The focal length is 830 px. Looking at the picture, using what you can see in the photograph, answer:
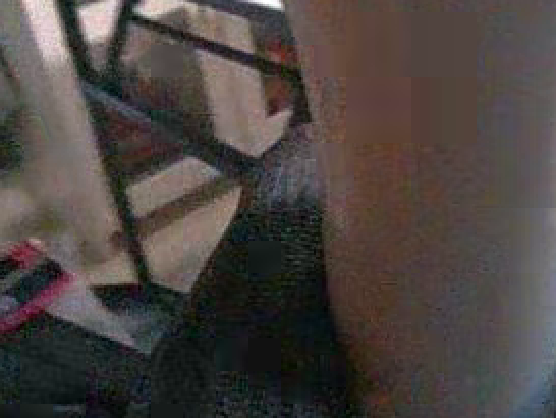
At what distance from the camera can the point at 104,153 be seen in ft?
3.65

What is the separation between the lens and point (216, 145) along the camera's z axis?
87.5 centimetres

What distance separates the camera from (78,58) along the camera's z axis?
3.409 feet

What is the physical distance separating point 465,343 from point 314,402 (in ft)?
0.04

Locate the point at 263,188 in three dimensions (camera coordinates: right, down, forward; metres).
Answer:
(-0.001, -0.002, 0.073)

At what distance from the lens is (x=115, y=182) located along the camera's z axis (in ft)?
3.77

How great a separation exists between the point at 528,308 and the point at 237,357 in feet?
0.07

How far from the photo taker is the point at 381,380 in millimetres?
64

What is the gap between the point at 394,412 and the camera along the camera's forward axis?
0.214ft

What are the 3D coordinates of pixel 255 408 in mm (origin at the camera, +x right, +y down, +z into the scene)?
(-1, 14, 59)

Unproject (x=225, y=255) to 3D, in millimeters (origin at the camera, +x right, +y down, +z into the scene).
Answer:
(-4, 4, 71)

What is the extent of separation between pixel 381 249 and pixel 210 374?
15 millimetres

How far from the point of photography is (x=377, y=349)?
0.205 ft

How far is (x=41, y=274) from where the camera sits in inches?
36.51

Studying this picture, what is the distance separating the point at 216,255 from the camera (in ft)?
0.24
